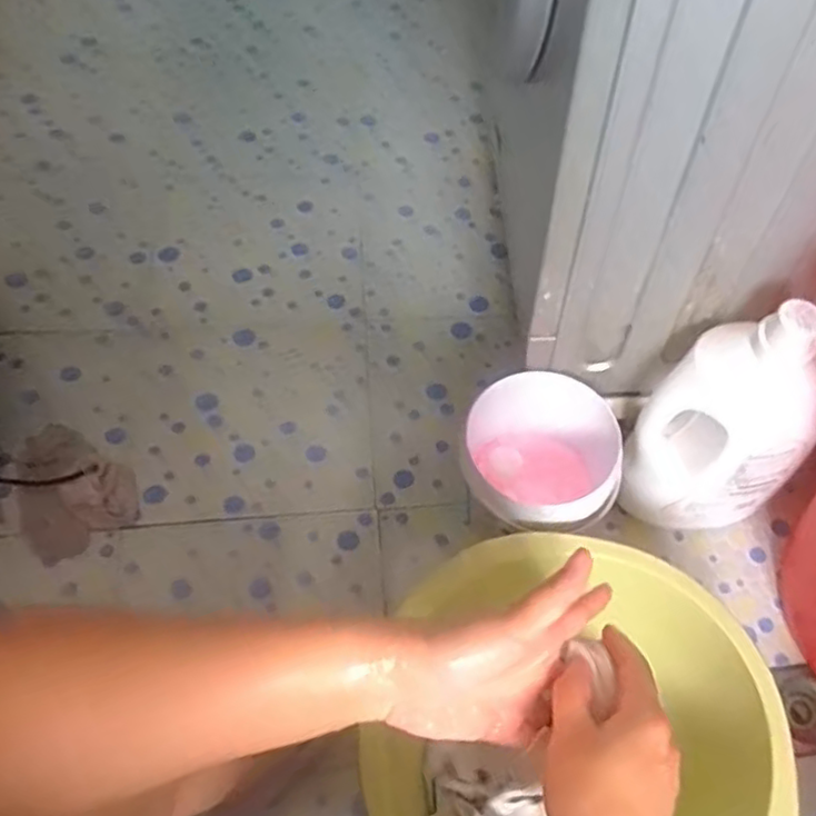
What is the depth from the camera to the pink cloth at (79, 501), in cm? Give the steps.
Opposite edges: (53, 424), (53, 566)
Actual size across the line of sight ≈ 17.1 cm
Apparent size = 566 - 424 = 142 px
Focal length ≈ 740 px
Distance from the camera = focal length * actual size / apparent size = 740 * 17.1 / 142 = 89.1 cm
